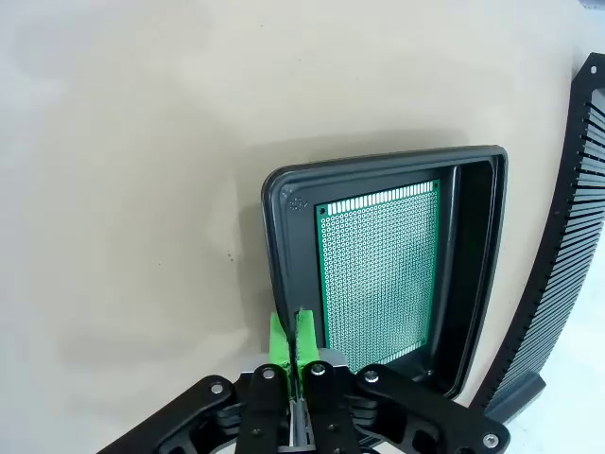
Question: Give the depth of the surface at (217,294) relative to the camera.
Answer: about 14.7 cm

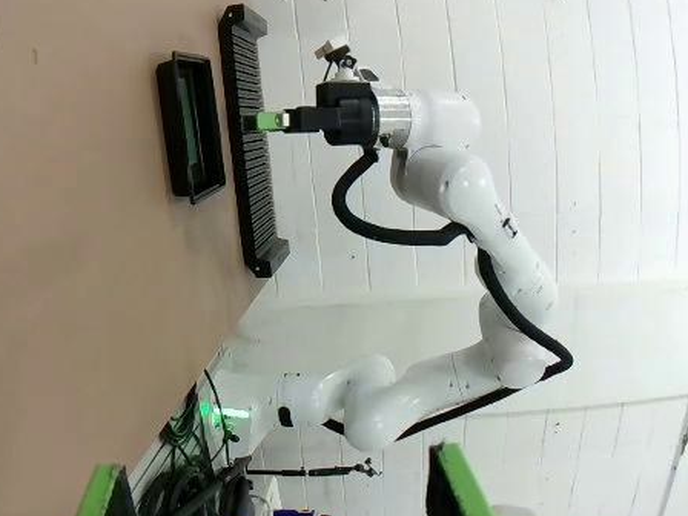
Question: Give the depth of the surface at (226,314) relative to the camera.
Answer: about 84.2 cm

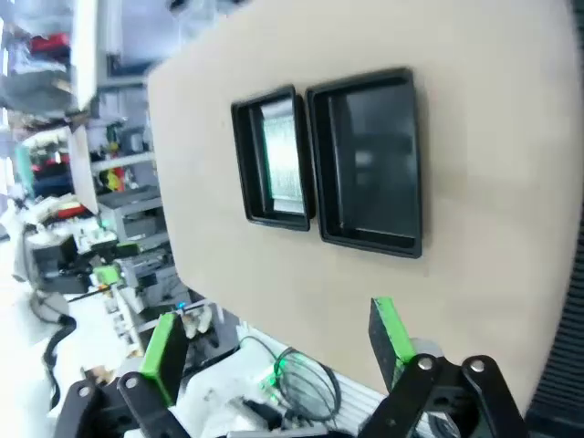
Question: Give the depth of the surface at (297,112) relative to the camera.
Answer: about 39.1 cm

